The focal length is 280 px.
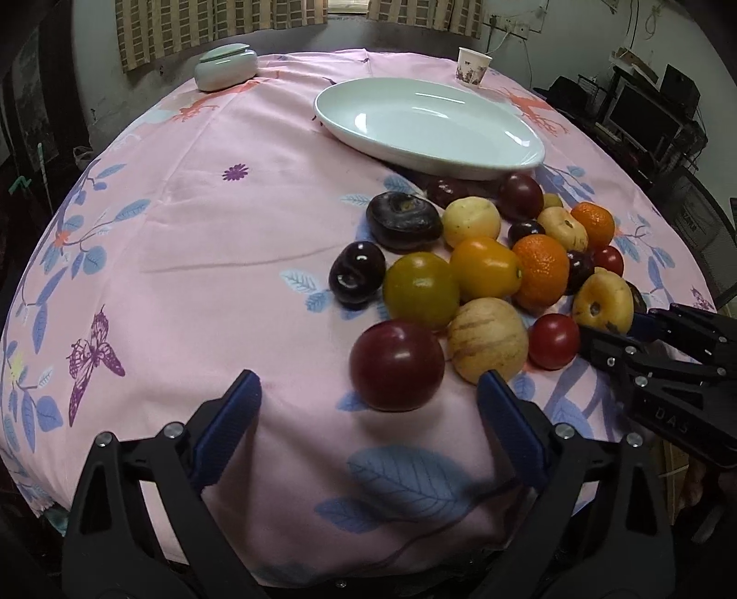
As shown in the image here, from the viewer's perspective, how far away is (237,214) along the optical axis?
0.612 ft

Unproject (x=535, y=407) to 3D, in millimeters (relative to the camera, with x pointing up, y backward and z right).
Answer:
(-39, -79, 57)

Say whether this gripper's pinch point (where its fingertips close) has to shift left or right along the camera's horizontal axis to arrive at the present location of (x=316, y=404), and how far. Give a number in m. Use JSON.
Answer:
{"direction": "left", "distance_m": 0.022}

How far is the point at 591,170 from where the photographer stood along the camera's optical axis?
28.3 cm

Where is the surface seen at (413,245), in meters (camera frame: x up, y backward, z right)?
(0.028, -0.165, 0.027)

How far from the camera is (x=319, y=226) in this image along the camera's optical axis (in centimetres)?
18.2

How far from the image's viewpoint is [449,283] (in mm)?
127

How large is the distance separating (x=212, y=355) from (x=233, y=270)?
0.06 meters

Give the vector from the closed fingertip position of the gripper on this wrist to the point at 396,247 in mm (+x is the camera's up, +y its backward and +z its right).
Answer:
(62, -37, 17)

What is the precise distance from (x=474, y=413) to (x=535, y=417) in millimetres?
39

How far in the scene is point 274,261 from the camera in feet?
0.54

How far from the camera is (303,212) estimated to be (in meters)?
0.19

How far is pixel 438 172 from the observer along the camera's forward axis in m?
0.20

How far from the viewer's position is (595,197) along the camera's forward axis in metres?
0.25

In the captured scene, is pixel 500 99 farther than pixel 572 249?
Yes

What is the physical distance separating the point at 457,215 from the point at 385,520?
15.9cm

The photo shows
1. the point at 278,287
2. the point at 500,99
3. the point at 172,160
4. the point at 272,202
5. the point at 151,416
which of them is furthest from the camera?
the point at 500,99

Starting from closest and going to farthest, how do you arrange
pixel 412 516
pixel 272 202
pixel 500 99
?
pixel 412 516 < pixel 272 202 < pixel 500 99

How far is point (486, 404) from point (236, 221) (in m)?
0.19

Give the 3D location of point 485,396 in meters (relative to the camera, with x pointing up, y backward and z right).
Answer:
(-0.042, -0.103, 0.048)

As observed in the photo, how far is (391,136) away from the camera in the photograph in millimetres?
255

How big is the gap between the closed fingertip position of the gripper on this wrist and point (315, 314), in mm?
40

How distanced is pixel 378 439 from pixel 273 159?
240 mm

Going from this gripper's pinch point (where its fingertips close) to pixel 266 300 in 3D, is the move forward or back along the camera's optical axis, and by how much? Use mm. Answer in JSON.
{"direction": "forward", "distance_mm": 19}

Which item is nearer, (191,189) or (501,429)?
(501,429)

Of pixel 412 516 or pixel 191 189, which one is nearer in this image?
pixel 412 516

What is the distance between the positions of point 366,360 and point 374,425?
0.03m
